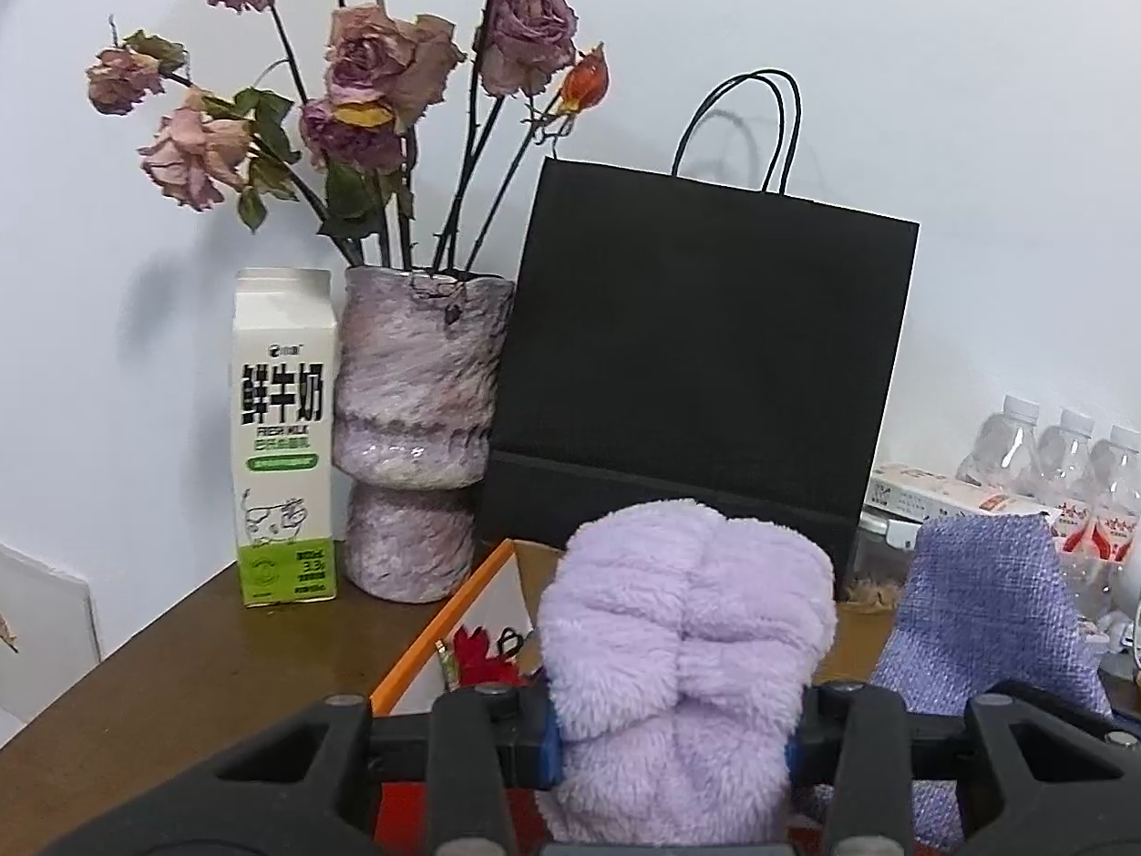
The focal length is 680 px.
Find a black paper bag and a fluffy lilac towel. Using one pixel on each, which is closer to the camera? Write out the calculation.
Black paper bag: at (702, 341), depth: about 42.3 cm
Fluffy lilac towel: at (686, 624), depth: about 11.4 cm
Compare the depths: 11.4 < 42.3
Answer: fluffy lilac towel
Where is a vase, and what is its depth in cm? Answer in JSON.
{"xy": [418, 336], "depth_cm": 40.6}
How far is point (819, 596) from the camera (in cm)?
12.5
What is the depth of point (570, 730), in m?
0.105
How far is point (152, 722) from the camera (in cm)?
27.3
